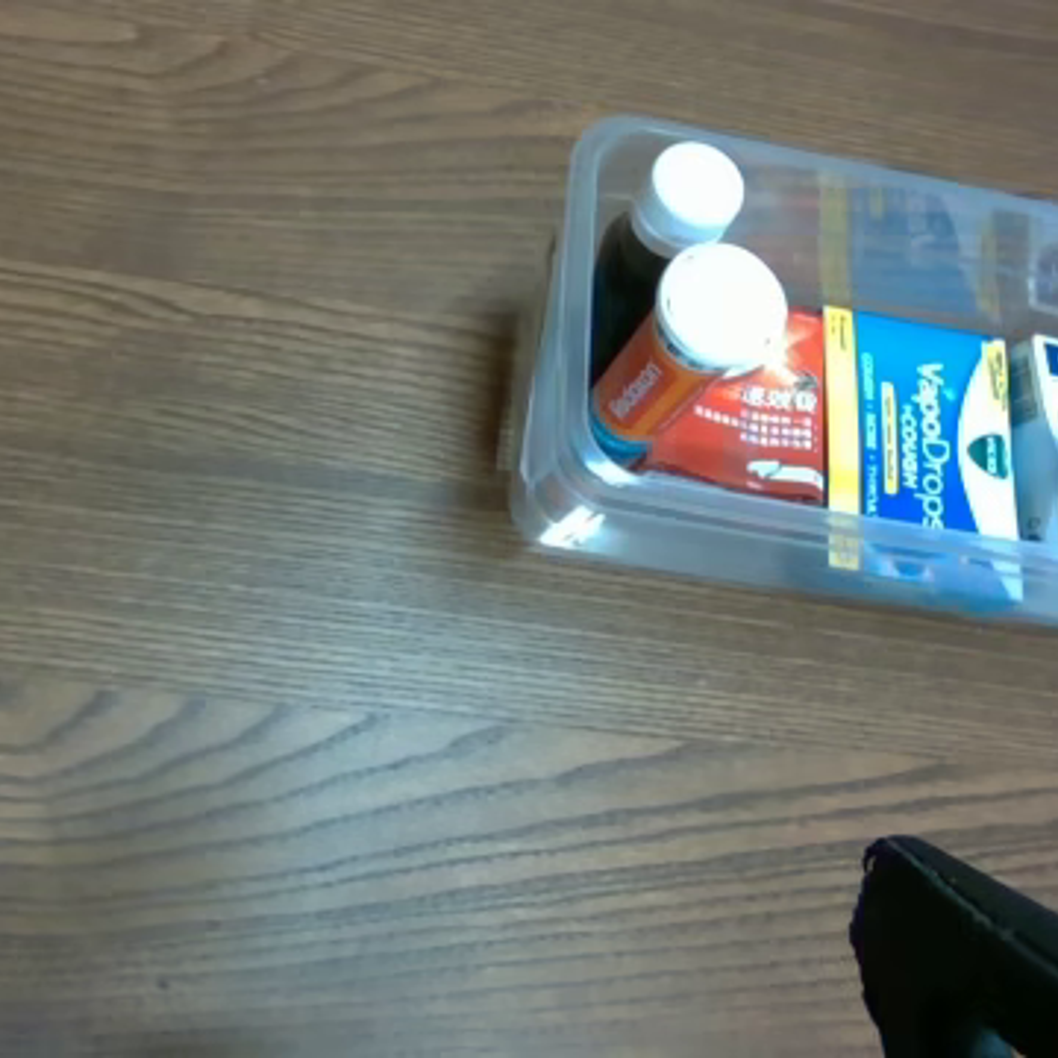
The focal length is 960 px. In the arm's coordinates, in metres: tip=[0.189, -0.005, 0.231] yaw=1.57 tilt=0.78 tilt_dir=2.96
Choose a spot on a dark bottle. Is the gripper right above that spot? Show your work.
Dark bottle: at (677, 218)
Where the gripper would land: (266, 841)
Offset right in the image ~ 0.109 m
Offset up in the image ~ 0.179 m
Image right, in the arm's axes = (cos(yaw), sin(yaw)) = (cos(1.57), sin(1.57)) = (0.001, 1.000)
Image up, in the arm's axes = (-sin(yaw), cos(yaw)) = (-1.000, 0.001)
Move = offset right * image right + offset up * image up = 0.109 * (0.001, 1.000) + 0.179 * (-1.000, 0.001) = (-0.179, 0.109) m
Goal = tip + move = (0.189, -0.005) + (-0.179, 0.109) = (0.010, 0.104) m
Length of the move = sqrt((-0.179)**2 + 0.109**2) = 0.210 m
Lined up (within 0.02 m)? 0.210 >= 0.02, so no
